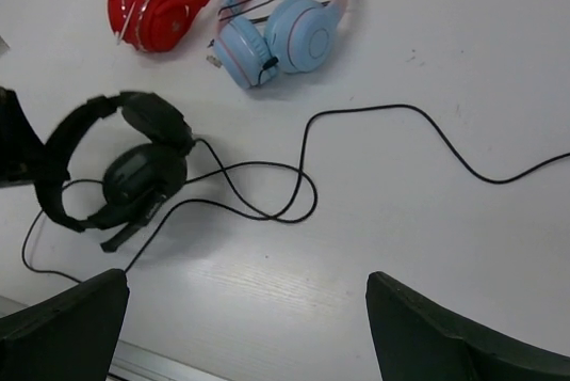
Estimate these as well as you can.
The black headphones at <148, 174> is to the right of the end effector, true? no
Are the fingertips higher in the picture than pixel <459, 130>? No.
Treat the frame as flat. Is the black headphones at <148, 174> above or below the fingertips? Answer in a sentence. In the frame, the black headphones at <148, 174> is above the fingertips.
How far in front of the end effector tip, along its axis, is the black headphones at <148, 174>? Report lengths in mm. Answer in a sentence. For the fingertips to be even with the black headphones at <148, 174>, the arm must advance 225 millimetres.
